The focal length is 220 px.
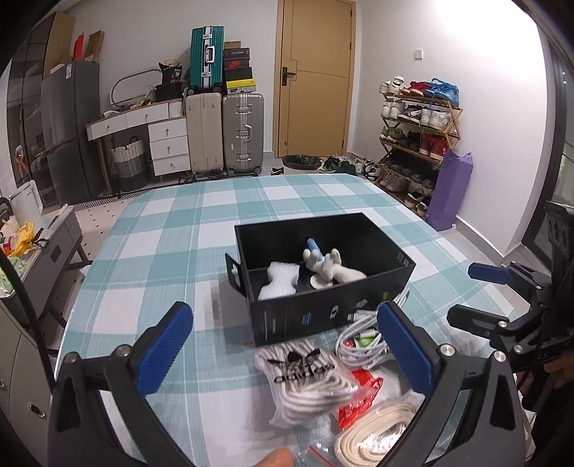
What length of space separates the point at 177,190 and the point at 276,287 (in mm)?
436

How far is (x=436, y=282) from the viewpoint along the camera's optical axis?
28.2cm

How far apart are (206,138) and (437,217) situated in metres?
1.84

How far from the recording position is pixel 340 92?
6.757 ft

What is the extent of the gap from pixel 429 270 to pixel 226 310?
1.030 ft

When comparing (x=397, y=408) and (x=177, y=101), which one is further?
(x=177, y=101)

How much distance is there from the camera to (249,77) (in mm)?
1491

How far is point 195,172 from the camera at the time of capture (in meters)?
1.75

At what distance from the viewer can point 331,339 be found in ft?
0.69

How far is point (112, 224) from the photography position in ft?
3.86

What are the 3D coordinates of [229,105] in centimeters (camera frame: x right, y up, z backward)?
(-45.4, 107.2, -149.3)

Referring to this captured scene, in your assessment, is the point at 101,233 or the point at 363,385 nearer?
the point at 363,385

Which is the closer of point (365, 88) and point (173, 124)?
point (173, 124)

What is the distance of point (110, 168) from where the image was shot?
152.6cm

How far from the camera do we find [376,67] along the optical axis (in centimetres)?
162.9

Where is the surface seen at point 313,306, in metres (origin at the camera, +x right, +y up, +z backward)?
(0.023, -0.058, -0.184)

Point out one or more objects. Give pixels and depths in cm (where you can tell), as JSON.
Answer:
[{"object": "shoe rack", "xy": [415, 132], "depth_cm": 133.8}, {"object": "black box", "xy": [359, 305], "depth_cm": 21.0}, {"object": "coiled white cable", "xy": [359, 338]}]

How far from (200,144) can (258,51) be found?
116.5cm
